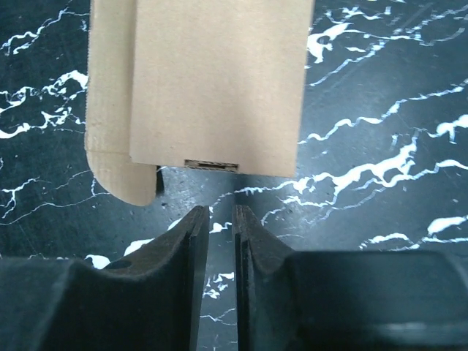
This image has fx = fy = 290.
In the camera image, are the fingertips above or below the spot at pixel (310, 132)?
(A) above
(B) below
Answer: (B) below
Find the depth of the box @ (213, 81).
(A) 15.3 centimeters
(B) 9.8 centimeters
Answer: (A) 15.3 centimeters
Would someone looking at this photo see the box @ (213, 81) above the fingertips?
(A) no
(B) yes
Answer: (B) yes
